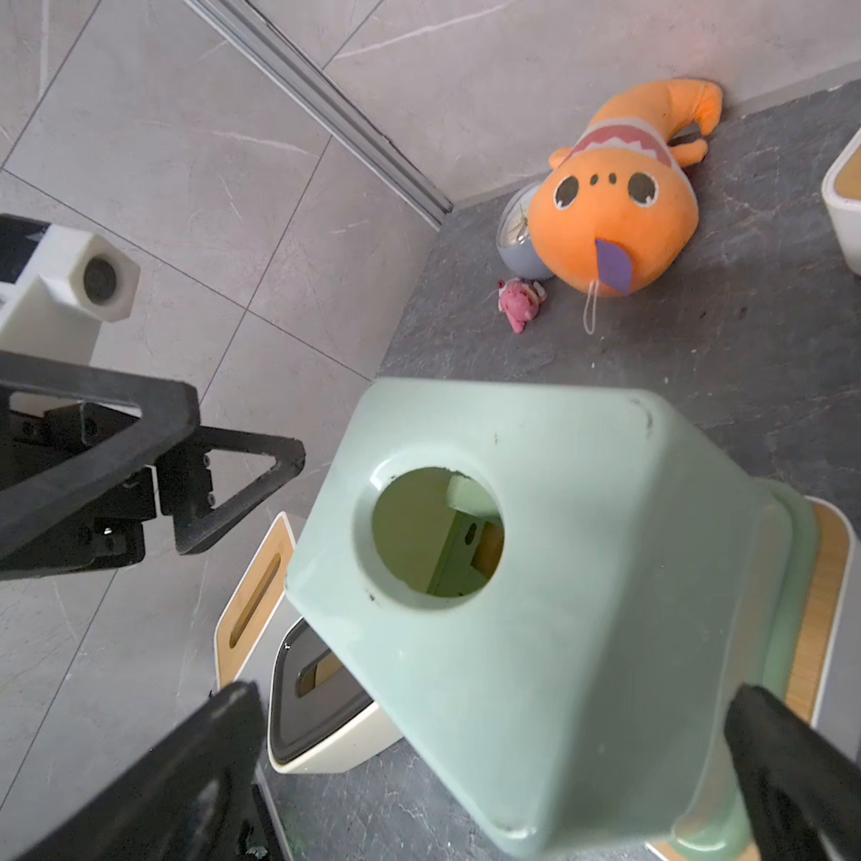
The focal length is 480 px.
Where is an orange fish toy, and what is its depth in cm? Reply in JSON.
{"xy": [615, 210], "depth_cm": 33.4}
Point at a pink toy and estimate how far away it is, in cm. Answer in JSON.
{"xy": [520, 294], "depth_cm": 46.9}
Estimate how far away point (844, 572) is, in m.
0.163
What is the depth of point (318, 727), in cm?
37.5
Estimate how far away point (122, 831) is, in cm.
6.1
